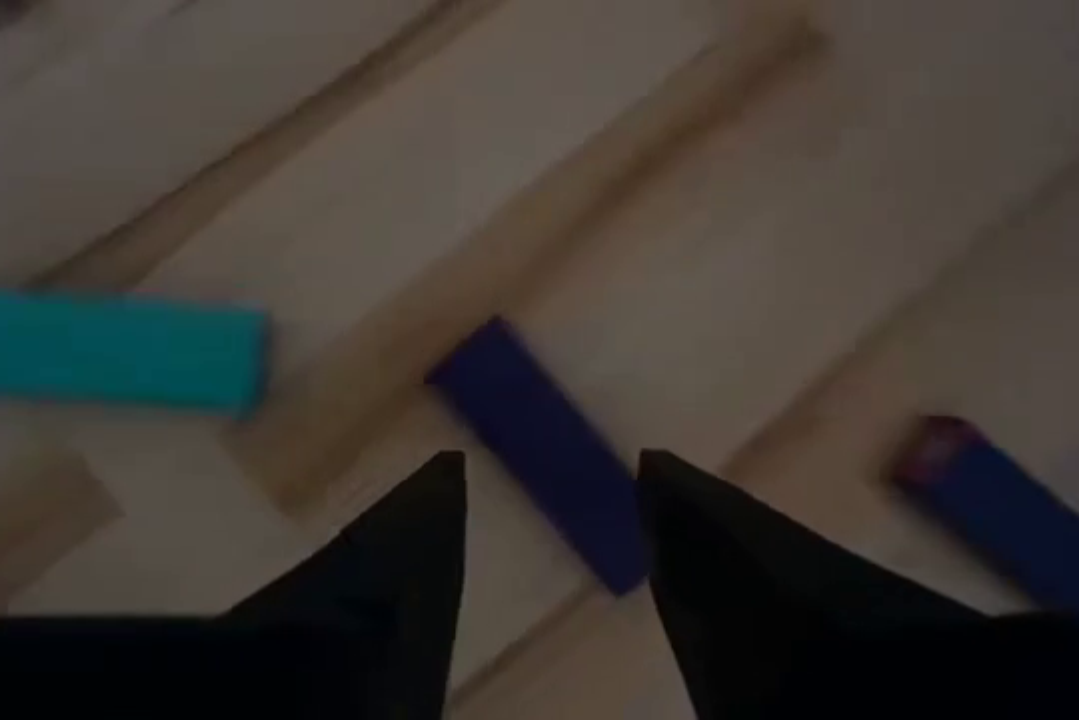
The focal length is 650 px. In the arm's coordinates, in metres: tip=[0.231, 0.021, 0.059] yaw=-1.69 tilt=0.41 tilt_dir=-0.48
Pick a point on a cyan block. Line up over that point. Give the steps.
Cyan block: at (88, 347)
Going straight down, the gripper lands at: (502, 450)
Gap right in the picture ≈ -0.097 m
Gap up in the picture ≈ 0.026 m
Picture right, in the arm's axes = (cos(yaw), sin(yaw)) = (cos(-1.69), sin(-1.69)) = (-0.119, -0.993)
Picture up, in the arm's axes = (-sin(yaw), cos(yaw)) = (0.993, -0.119)
Move = gap right × picture right + gap up × picture up = -0.097 × (-0.119, -0.993) + 0.026 × (0.993, -0.119) = (0.037, 0.093) m
New position = tip + move = (0.231, 0.021) + (0.037, 0.093) = (0.268, 0.114) m
Length of the move = √(0.037² + 0.093²) = 0.100 m
Lined up before the move (within 0.02 m)? 0.100 ≥ 0.02, so no
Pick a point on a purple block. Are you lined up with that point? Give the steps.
Purple block: at (548, 451)
Going straight down, the gripper lands at: (502, 450)
Gap right in the picture ≈ 0.012 m
Gap up in the picture ≈ 0.000 m
Picture right, in the arm's axes = (cos(yaw), sin(yaw)) = (cos(-1.69), sin(-1.69)) = (-0.119, -0.993)
Picture up, in the arm's axes = (-sin(yaw), cos(yaw)) = (0.993, -0.119)
Move = gap right × picture right + gap up × picture up = 0.012 × (-0.119, -0.993) + 0.000 × (0.993, -0.119) = (-0.001, -0.012) m
New position = tip + move = (0.231, 0.021) + (-0.001, -0.012) = (0.230, 0.009) m
Length of the move = √((-0.001)² + (-0.012)²) = 0.012 m
Lined up (within 0.02 m)? 0.012 < 0.02, so yes
